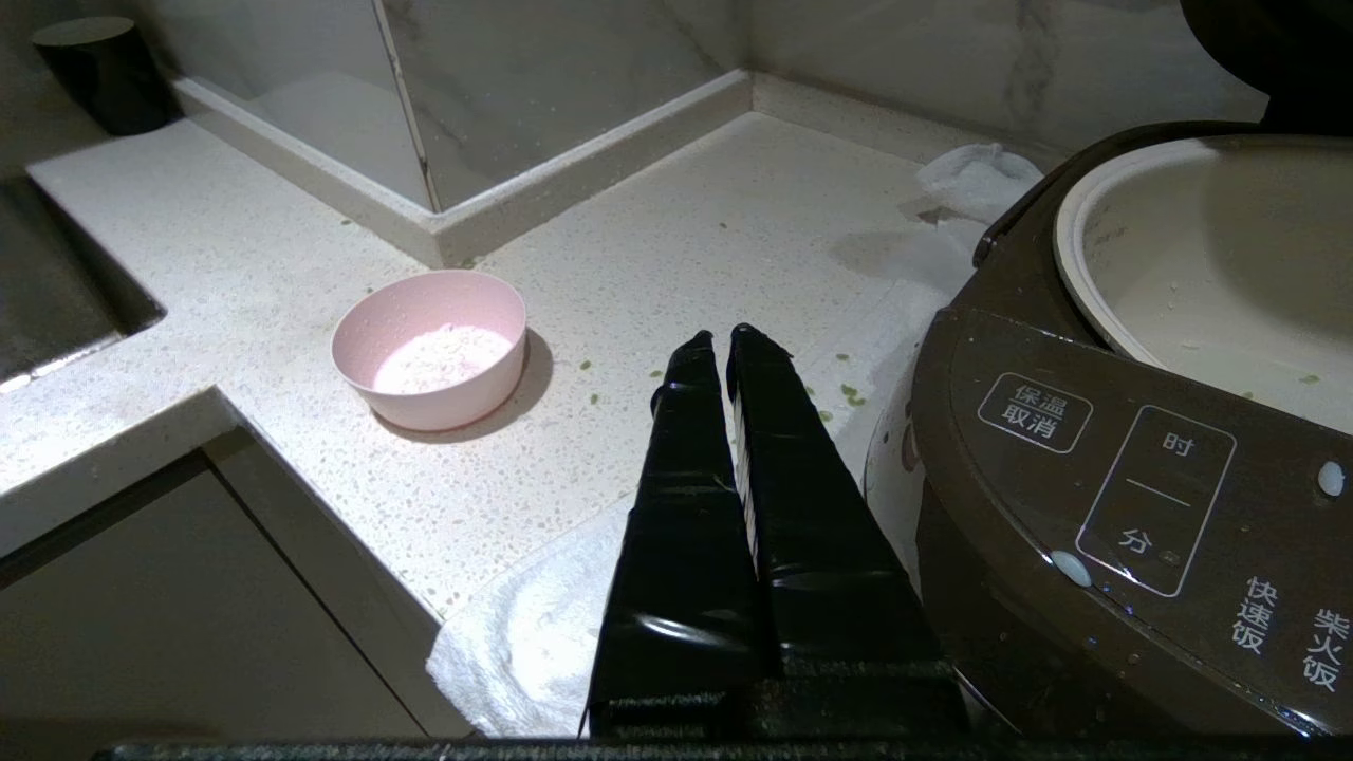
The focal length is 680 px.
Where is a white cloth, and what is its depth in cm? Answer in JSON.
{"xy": [510, 662], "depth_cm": 31.4}
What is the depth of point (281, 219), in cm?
60.7
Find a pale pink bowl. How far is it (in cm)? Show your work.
Location: (458, 297)
Edge pixels: (332, 350), (524, 350)
Size in the image = 524 − 332 = 192 px
Real size ≈ 12.2 cm
Depth = focal length × real size ÷ size in the image = 680 × 12.2 ÷ 192 = 43.2 cm
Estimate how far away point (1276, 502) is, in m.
0.14
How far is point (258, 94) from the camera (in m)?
0.63
